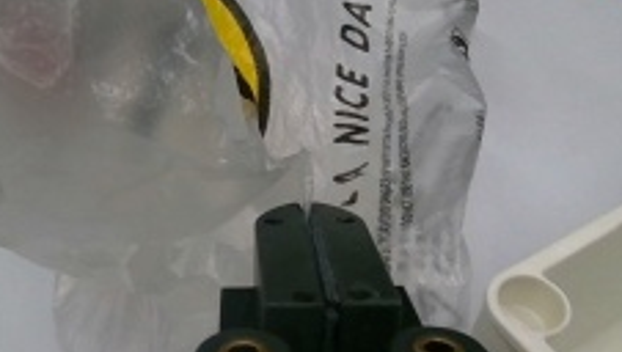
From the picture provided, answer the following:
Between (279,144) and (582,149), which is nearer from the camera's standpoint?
(279,144)

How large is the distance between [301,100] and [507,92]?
228 millimetres

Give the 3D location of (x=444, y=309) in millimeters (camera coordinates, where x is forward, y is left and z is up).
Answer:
(133, -29, -30)

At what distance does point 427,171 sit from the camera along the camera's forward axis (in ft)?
0.43

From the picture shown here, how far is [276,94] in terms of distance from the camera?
0.14 m

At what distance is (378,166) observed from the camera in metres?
0.13

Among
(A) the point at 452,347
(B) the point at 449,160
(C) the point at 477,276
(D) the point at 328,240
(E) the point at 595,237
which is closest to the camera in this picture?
(A) the point at 452,347

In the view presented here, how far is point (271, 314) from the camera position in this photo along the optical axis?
78mm

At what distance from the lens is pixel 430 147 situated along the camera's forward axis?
5.19 inches

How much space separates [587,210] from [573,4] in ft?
0.58

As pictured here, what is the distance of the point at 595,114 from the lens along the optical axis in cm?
32.6

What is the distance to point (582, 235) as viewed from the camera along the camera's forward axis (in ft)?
0.52

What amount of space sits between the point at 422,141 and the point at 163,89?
0.06 meters

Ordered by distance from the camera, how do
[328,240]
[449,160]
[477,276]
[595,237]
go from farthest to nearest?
[477,276] > [595,237] > [449,160] > [328,240]

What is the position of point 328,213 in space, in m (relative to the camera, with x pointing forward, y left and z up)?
(0.115, -0.003, -0.007)

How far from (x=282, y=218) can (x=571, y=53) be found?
0.30m

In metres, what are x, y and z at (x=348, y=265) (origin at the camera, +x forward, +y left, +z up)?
(0.089, -0.005, -0.013)

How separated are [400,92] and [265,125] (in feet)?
0.10

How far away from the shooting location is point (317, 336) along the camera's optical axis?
0.258 feet

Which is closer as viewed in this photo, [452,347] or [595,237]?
[452,347]

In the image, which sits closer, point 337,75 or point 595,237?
point 337,75

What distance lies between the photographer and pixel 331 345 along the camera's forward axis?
79mm

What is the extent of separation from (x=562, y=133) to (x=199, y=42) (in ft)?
0.80
